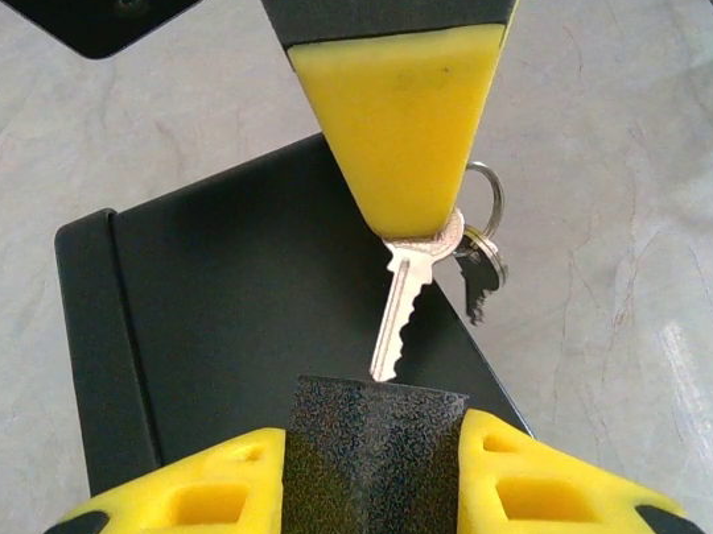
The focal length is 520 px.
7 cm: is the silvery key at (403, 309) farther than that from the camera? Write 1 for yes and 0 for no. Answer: 1
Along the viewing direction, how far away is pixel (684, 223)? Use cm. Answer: 31.2 cm
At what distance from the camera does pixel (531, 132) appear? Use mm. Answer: 366 mm
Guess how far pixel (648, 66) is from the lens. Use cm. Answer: 38.2 cm
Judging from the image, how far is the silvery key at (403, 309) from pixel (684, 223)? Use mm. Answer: 289 mm
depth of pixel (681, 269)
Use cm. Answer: 29.7 cm
